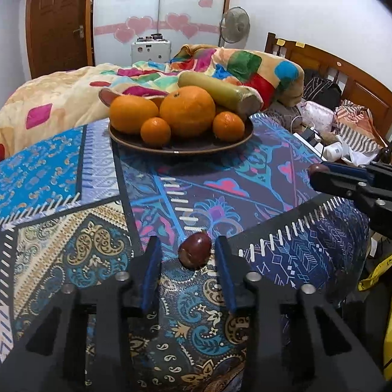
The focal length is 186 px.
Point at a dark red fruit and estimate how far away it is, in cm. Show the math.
Location: (195, 249)
Opposite edges: (179, 261), (212, 242)
Apparent size = √((212 − 179)² + (261 − 242)²) = 38 px
True size ≈ 2.5 cm
Distance = focal length × true size / apparent size = 186 × 2.5 / 38 = 12.2 cm
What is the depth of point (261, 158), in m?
0.21
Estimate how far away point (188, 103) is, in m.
0.18
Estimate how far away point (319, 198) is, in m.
0.17
